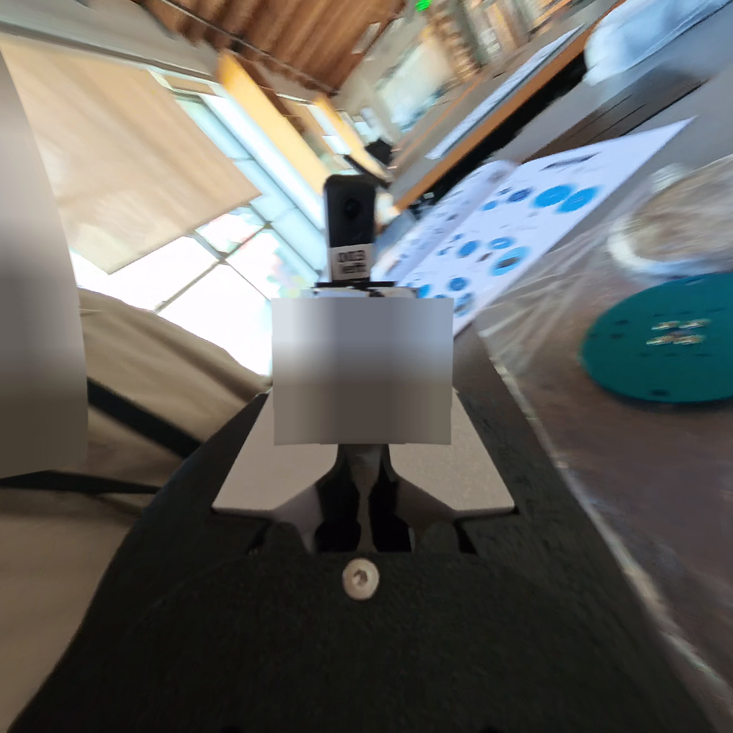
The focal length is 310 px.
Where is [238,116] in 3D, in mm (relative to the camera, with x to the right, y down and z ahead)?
(-1657, -3223, 3967)

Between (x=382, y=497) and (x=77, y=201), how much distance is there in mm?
2356

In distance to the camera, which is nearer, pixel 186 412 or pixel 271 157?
pixel 186 412

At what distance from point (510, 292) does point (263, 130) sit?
16.561 ft

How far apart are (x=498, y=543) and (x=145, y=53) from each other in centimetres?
446.3

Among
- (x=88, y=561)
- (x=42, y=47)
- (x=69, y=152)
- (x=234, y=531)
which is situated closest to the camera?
(x=234, y=531)

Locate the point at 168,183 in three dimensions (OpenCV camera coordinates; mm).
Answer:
(-1455, -1348, 2265)

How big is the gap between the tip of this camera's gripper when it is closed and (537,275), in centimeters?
19.2

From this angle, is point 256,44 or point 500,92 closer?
point 500,92

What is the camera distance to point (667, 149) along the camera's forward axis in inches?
9.87

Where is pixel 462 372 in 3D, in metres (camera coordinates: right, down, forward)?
(0.077, 0.005, 0.248)

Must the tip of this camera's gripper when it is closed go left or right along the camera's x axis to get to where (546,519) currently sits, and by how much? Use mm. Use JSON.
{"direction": "right", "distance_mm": 37}

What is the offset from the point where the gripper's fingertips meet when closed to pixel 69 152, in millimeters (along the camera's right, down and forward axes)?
(-1702, -1209, 1610)

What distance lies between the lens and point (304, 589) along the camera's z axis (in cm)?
4.8

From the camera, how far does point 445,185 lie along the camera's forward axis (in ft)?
3.324

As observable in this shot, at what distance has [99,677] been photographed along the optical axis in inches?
1.58

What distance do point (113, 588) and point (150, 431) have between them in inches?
9.24

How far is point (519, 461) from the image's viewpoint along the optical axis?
0.242 feet

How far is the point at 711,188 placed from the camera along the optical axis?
0.182 m

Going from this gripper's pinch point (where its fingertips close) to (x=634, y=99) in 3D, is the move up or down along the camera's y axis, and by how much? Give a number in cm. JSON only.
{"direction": "up", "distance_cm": 28.0}

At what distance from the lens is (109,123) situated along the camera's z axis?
6.904 ft

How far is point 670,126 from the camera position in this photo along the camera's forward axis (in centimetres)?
26.6

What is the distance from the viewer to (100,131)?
6.620 feet

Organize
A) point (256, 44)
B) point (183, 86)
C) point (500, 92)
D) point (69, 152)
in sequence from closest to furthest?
point (500, 92)
point (69, 152)
point (183, 86)
point (256, 44)

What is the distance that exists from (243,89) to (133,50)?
1.424 meters

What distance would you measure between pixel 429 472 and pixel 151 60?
434.7 centimetres

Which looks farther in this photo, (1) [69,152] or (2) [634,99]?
(1) [69,152]
